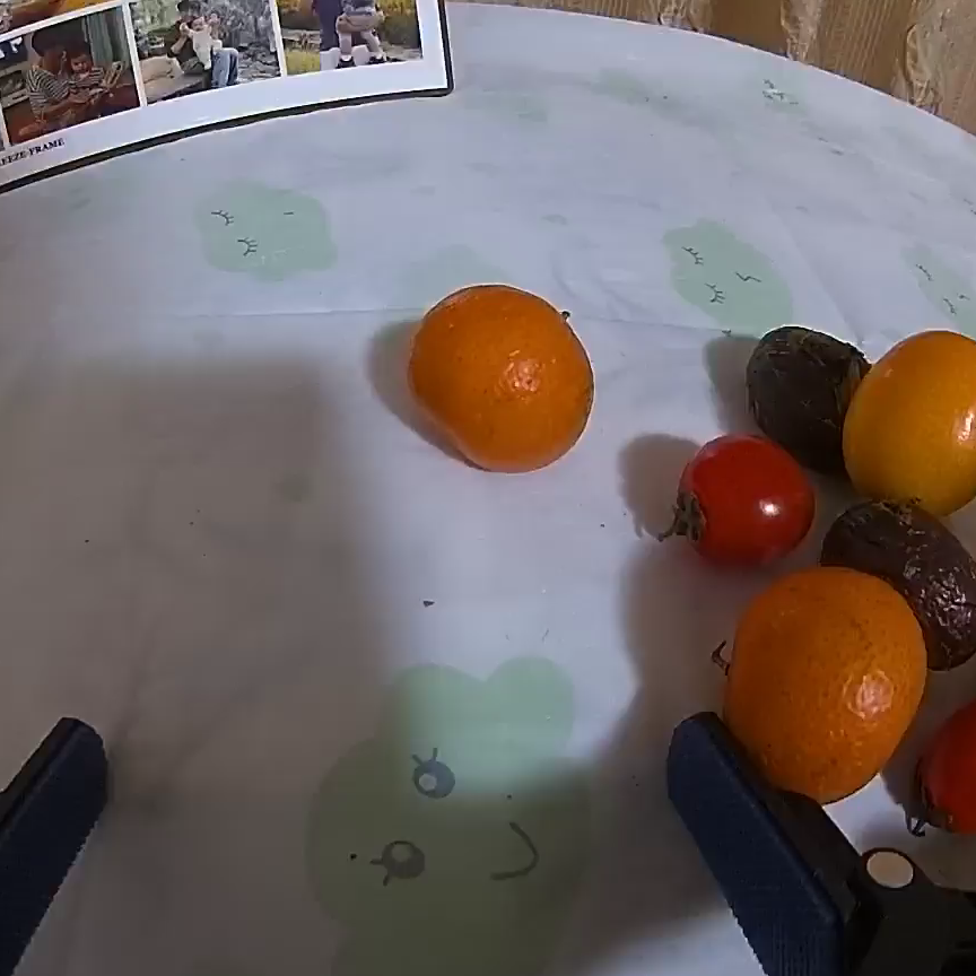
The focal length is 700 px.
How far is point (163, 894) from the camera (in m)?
0.098
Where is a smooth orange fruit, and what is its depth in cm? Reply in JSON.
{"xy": [502, 374], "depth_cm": 12.6}
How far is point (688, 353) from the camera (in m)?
0.173
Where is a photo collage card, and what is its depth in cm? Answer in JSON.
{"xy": [62, 27], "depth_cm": 22.1}
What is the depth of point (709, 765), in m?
0.092
